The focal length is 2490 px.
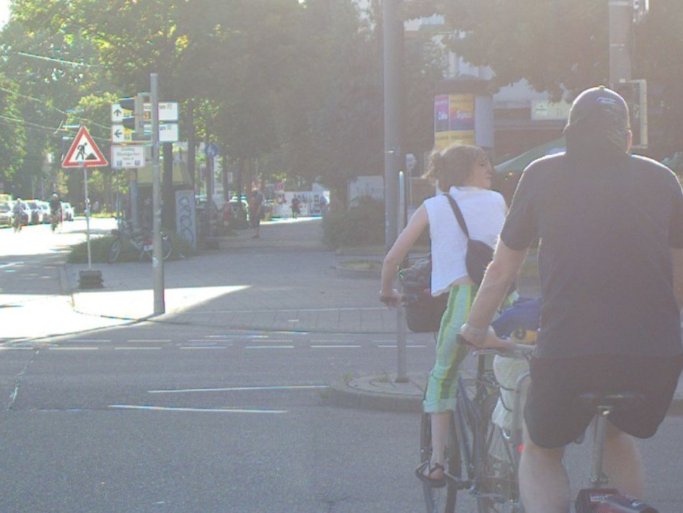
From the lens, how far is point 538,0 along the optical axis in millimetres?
37638

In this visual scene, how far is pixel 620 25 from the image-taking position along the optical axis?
37.4 meters

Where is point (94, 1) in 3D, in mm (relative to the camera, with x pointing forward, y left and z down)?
(70385, 6977, -7143)

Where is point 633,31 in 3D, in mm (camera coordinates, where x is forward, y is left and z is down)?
(37091, -4362, -3329)

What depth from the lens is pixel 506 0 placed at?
37.8m

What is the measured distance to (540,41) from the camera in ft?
123

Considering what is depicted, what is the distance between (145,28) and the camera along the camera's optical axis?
225ft

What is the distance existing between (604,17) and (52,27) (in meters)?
36.0

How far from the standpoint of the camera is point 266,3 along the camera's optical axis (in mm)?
70035

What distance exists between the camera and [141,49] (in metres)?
72.5

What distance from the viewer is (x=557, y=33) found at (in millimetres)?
37319

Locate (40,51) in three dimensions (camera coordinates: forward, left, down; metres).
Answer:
(72.49, 8.78, -5.93)

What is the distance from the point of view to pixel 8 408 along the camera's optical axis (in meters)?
17.2
